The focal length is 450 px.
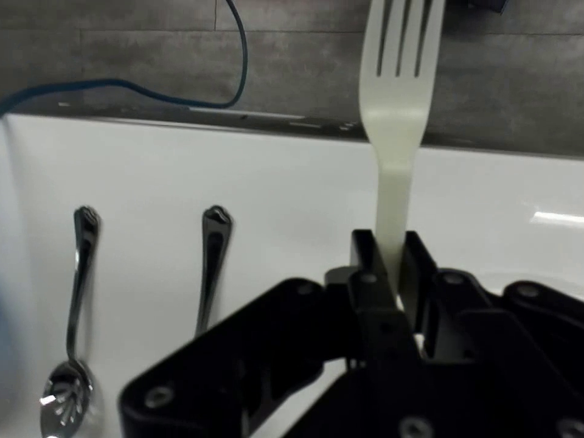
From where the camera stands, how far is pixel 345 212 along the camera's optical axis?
0.298 metres

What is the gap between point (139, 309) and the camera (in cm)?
37.2

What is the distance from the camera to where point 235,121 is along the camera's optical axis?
352 mm

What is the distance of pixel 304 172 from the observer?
11.96 inches

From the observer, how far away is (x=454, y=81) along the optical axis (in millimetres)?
1080

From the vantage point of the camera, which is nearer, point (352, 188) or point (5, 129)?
point (352, 188)

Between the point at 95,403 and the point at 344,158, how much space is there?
314 millimetres

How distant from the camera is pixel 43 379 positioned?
42.3 centimetres

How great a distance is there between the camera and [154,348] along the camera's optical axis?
1.228 feet

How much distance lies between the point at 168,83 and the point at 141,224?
1094 mm

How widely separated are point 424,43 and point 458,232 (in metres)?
0.150

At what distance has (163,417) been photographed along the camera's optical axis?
0.263 feet

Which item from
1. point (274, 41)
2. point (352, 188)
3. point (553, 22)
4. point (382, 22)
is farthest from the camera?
point (274, 41)

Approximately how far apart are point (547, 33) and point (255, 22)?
71.6 centimetres

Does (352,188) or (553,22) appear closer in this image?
(352,188)

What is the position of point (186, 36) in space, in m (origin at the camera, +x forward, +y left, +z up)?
(1.287, 0.301, 0.521)

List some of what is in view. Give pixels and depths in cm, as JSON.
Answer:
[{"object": "metal fork", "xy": [211, 262], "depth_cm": 33.8}, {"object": "floor", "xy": [300, 67], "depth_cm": 118.3}, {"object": "metal spoon", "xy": [73, 316], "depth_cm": 38.5}]

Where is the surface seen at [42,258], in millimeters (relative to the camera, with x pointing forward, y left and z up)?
(397, 218, -34)
